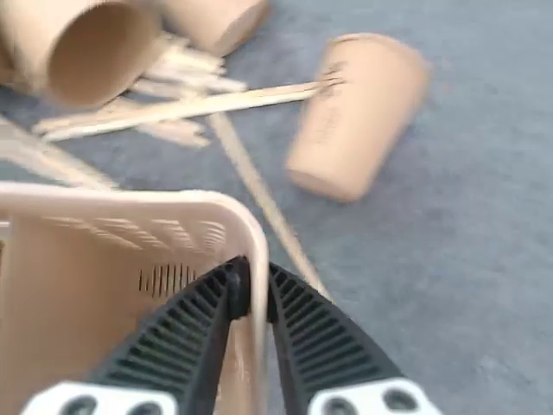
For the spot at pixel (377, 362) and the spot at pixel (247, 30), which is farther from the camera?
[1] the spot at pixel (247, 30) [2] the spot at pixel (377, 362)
1

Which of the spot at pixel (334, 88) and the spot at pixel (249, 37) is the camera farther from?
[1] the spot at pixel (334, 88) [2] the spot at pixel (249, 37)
2

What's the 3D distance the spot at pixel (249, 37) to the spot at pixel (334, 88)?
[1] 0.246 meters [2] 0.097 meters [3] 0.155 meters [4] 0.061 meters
2

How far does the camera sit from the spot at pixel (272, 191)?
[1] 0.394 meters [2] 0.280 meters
2

